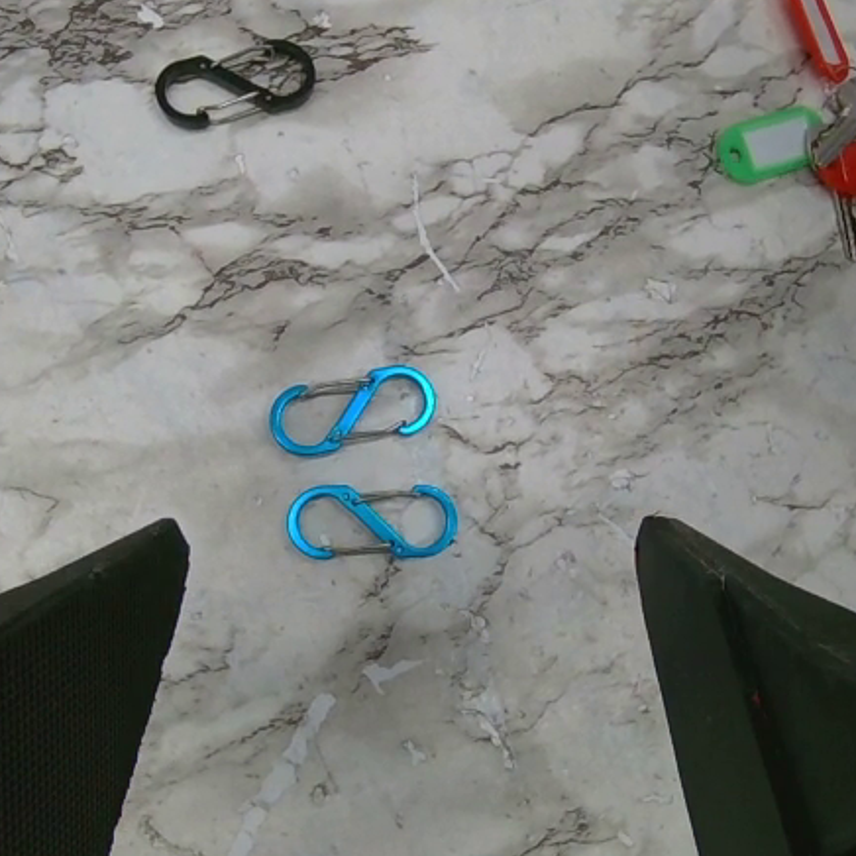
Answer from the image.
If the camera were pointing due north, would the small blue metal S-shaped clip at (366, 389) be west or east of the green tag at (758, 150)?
west
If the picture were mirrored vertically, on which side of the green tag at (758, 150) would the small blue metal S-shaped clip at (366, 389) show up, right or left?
left
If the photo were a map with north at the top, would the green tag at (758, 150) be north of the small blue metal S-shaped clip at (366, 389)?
yes
